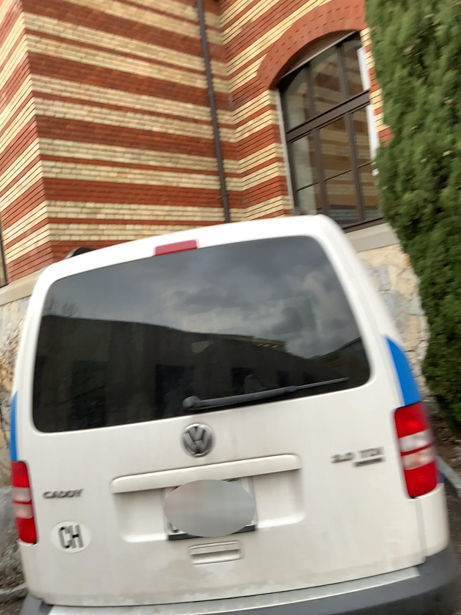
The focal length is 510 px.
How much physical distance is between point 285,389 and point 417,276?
2.65 meters

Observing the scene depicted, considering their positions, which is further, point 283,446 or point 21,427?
point 21,427

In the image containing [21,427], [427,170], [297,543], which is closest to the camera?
[297,543]

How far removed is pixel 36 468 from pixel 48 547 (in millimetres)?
282

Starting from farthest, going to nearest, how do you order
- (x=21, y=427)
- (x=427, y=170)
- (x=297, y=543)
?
(x=427, y=170) → (x=21, y=427) → (x=297, y=543)

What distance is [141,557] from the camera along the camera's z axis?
1731 mm

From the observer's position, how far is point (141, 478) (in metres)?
1.72

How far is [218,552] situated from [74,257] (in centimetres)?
120

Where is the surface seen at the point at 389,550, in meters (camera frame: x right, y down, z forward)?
(0.53, 0.83, 1.70)

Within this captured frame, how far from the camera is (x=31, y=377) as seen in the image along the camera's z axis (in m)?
1.90

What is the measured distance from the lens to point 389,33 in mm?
3916

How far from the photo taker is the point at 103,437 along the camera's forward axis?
1769mm

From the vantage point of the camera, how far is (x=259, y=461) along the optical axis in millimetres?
1684

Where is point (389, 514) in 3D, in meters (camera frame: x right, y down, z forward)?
(0.53, 0.71, 1.70)

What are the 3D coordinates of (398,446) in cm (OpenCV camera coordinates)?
(57, 49, 172)

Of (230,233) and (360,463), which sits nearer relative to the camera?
(360,463)

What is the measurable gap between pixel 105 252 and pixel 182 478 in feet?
2.91

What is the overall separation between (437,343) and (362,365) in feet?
8.12

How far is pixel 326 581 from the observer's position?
169 centimetres

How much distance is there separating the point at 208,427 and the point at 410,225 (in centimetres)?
293

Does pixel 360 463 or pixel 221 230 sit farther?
pixel 221 230

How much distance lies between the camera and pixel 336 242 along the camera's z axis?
188 cm

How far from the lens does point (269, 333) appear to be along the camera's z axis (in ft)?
5.81
